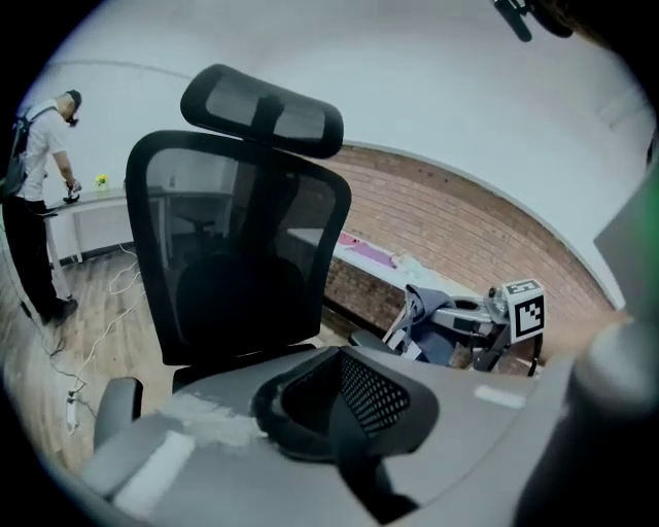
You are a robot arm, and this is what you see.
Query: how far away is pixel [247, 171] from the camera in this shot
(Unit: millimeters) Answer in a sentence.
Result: Relative to the camera, pixel [247, 171] sits at a depth of 257 mm.
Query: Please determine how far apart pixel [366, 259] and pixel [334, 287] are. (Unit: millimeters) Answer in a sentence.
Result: From pixel [366, 259] to pixel [334, 287] it is 768 mm.
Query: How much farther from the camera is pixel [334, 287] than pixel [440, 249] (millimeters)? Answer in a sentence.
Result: Taking pixel [440, 249] as the reference, pixel [334, 287] is farther away by 474 mm.
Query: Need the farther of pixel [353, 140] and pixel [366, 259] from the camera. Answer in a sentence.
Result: Out of pixel [353, 140] and pixel [366, 259], the one further from the camera is pixel [353, 140].
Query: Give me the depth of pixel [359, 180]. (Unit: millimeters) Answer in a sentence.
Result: From where the picture was taken, pixel [359, 180] is about 1098 mm away.
